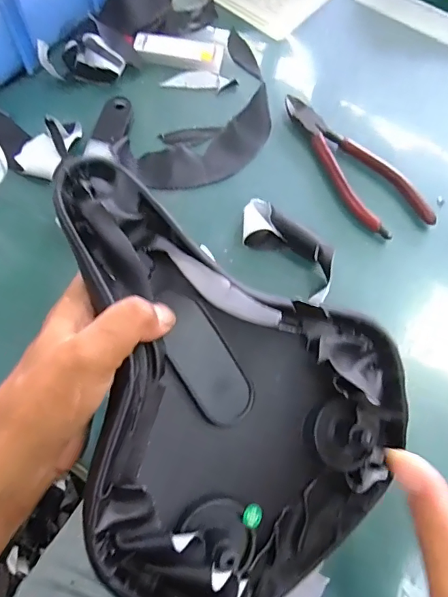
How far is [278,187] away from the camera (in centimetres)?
38.1

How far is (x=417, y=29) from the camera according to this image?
1.488 ft

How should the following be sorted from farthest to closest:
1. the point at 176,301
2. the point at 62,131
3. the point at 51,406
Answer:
the point at 62,131 → the point at 176,301 → the point at 51,406

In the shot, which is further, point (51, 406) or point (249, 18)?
point (249, 18)

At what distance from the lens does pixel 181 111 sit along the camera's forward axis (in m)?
0.407

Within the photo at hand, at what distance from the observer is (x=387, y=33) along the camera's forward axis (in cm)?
45.0

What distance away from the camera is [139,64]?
1.379ft

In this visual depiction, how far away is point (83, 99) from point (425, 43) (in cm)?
33.5

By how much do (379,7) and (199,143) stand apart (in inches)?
9.95

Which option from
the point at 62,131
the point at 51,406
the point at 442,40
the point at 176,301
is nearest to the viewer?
the point at 51,406

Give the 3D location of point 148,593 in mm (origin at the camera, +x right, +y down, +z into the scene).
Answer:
(-34, 134, 207)

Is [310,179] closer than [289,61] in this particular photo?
Yes

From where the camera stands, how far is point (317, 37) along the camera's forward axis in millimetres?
446

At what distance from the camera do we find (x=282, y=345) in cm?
25.0

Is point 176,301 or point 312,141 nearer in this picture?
point 176,301

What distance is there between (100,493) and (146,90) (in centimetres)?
34.8

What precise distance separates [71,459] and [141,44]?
36.9cm

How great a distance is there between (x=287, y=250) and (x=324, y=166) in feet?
0.277

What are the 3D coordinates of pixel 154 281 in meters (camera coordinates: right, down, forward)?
(-0.037, -0.009, 0.242)

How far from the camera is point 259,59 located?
42.7 centimetres

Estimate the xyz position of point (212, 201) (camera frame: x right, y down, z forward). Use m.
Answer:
(-0.009, -0.079, 0.369)

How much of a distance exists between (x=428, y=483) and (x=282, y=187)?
26.1 cm

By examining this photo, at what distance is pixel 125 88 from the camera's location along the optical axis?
0.413m
